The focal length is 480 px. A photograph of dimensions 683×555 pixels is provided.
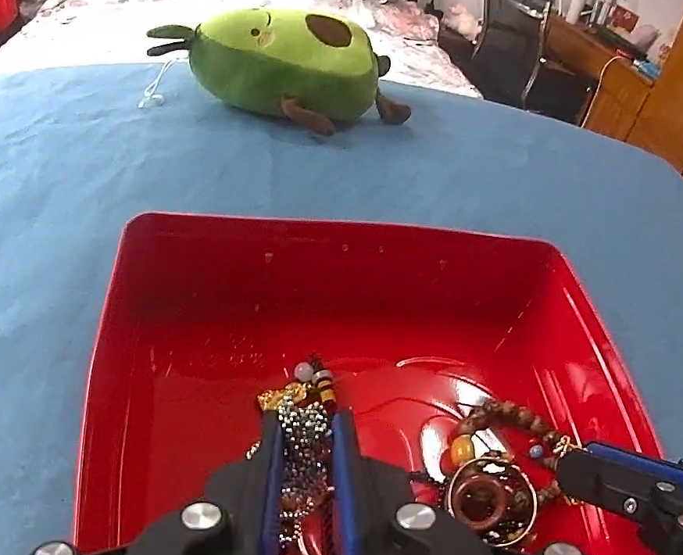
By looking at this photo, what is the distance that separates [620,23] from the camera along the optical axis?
230.9 cm

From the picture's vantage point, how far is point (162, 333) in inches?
10.01

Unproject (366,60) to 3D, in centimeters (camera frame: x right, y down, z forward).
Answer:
(2.6, -20.7, 42.7)

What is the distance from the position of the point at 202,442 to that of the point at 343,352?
0.316ft

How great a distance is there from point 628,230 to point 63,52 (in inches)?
62.01

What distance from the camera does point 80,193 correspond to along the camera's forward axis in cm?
31.9

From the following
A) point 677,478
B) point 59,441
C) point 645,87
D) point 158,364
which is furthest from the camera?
point 645,87

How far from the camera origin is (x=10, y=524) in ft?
0.520

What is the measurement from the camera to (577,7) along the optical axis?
2.203m

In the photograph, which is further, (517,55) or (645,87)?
(517,55)

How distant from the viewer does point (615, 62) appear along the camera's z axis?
6.127ft

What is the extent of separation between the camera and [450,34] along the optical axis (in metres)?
2.300

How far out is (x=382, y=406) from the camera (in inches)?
10.06

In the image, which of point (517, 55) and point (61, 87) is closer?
point (61, 87)

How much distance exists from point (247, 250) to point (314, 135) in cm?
22.2

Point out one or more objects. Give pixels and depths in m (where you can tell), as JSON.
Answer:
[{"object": "red tray", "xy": [180, 306], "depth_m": 0.260}, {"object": "silver ball chain", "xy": [302, 432]}, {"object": "green avocado plush", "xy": [285, 62], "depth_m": 0.394}, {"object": "brown wooden bead bracelet", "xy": [507, 414]}]

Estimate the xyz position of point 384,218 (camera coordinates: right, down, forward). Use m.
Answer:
(0.033, -0.045, 0.367)

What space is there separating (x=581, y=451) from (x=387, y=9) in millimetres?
2267
